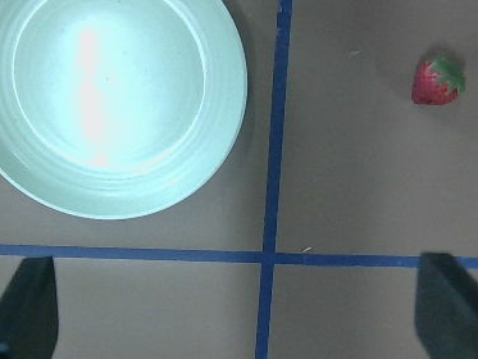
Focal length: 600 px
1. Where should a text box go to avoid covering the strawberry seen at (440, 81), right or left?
left
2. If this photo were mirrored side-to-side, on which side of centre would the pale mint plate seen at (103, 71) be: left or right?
right
